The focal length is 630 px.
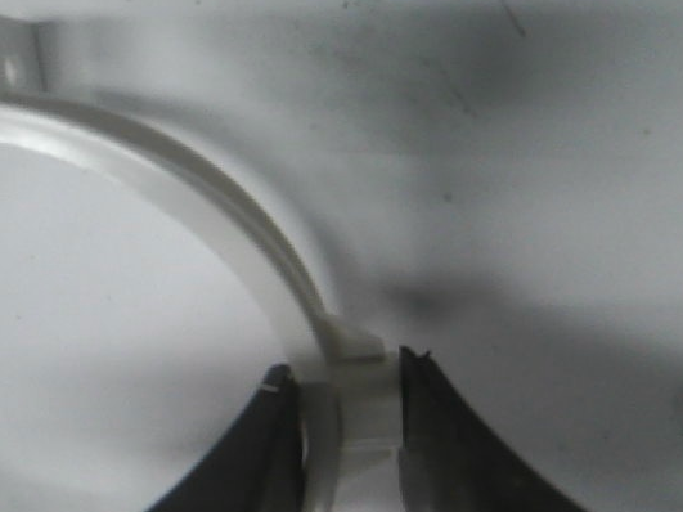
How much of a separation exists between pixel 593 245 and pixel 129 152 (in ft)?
0.315

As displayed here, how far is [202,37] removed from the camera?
0.429 feet

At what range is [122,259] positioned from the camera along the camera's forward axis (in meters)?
0.143

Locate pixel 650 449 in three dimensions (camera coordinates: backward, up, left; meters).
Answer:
(-0.145, -0.044, -0.070)

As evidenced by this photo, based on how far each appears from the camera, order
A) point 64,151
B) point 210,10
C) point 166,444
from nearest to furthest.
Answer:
point 64,151 < point 210,10 < point 166,444

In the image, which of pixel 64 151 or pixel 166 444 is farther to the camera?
pixel 166 444

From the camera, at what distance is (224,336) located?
0.477ft

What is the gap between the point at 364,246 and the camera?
139 millimetres

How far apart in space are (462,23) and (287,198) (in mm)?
51

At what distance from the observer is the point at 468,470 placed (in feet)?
0.257

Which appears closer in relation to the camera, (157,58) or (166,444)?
(157,58)

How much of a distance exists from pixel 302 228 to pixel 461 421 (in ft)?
0.204

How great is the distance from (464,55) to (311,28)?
0.032 m

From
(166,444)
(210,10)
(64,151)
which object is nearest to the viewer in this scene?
(64,151)

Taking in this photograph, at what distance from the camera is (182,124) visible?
0.135m

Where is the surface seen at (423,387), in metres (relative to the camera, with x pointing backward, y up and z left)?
(-0.100, -0.021, -0.013)

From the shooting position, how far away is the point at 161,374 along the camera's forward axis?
0.149 meters

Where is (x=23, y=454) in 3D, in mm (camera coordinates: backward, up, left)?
(-155, -48, 76)

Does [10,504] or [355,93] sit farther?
[10,504]

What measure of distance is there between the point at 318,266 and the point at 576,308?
57 mm

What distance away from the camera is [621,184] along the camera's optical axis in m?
0.133

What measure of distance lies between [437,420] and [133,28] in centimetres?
9.9

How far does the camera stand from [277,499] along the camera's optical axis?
8.3 centimetres
